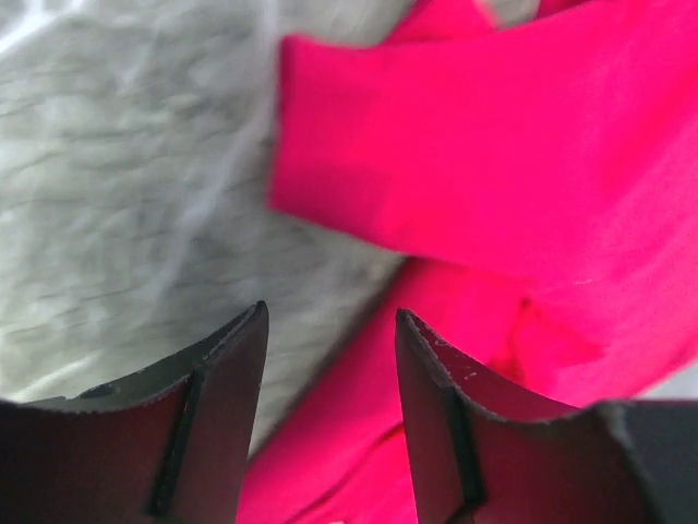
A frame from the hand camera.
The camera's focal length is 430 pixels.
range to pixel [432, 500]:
85 mm
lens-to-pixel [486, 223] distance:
170 mm
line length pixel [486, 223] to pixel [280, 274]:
84 mm
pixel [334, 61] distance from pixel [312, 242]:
59 mm
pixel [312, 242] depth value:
152 mm
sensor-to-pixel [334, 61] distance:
125 mm
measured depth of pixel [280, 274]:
150 mm
